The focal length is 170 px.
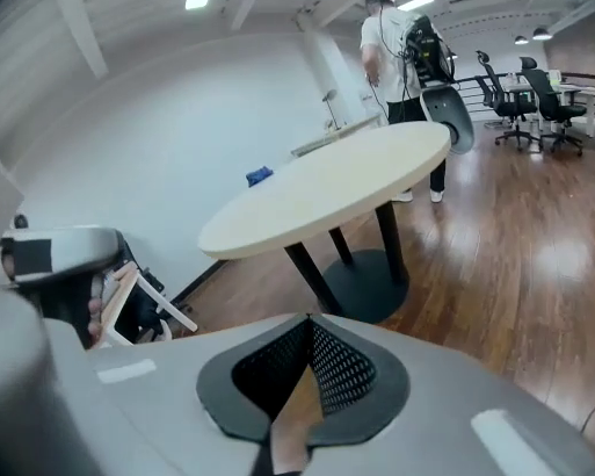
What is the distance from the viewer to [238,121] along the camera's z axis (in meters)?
1.77

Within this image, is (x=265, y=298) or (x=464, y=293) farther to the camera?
(x=265, y=298)

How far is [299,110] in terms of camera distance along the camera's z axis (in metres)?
2.12

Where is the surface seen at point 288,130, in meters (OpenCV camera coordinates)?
(-0.144, -1.424, 2.108)

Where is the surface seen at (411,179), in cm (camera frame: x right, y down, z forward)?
(17.9, -9.3, 23.6)

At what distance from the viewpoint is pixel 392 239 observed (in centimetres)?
64.8

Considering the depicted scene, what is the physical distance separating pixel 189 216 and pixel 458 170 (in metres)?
2.84

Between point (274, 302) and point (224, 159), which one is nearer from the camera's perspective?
point (274, 302)

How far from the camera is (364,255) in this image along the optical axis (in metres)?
1.07

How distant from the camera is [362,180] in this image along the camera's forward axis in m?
0.28

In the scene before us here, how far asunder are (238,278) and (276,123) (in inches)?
75.09

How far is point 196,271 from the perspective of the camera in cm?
193.1

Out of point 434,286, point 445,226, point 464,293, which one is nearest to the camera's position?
point 464,293

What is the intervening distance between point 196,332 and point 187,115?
2.12 meters

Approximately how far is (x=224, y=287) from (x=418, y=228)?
69.82 inches

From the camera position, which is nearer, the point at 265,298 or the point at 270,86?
the point at 265,298

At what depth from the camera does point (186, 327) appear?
1.43 metres

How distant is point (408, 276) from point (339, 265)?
445 mm

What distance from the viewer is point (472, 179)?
3.466 feet

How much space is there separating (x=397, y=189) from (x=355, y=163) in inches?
7.07

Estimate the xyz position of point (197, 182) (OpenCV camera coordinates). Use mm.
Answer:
(-1089, -587, 1736)

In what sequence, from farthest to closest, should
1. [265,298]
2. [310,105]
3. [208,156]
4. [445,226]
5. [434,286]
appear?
1. [310,105]
2. [208,156]
3. [265,298]
4. [445,226]
5. [434,286]

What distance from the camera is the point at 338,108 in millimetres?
2277
